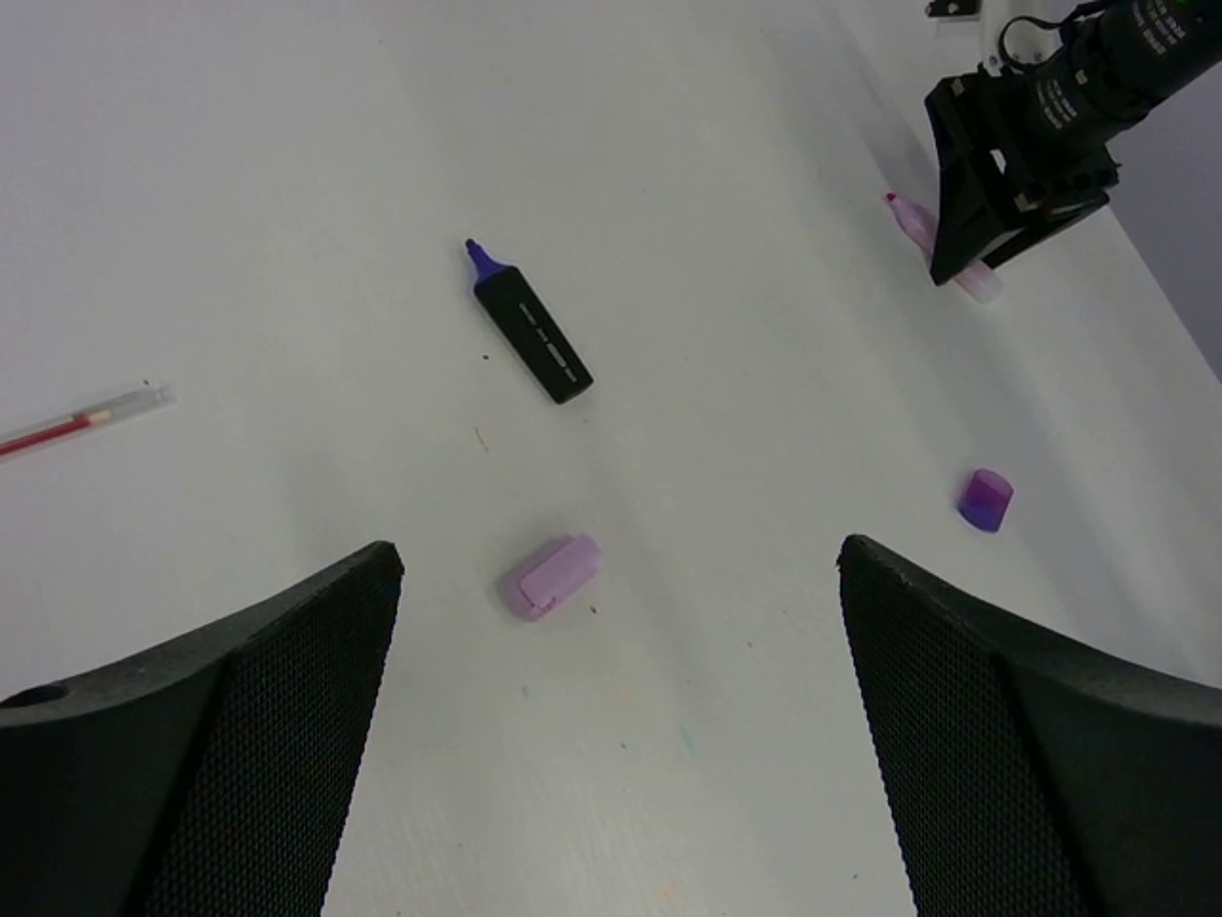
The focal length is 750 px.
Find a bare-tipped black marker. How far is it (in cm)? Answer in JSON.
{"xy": [506, 297], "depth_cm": 37.9}
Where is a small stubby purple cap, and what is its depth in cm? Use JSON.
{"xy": [986, 497], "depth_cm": 44.3}
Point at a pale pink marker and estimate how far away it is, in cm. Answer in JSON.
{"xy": [919, 224], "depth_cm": 51.8}
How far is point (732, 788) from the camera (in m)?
0.346
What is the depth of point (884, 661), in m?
0.123
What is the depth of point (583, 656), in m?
0.343
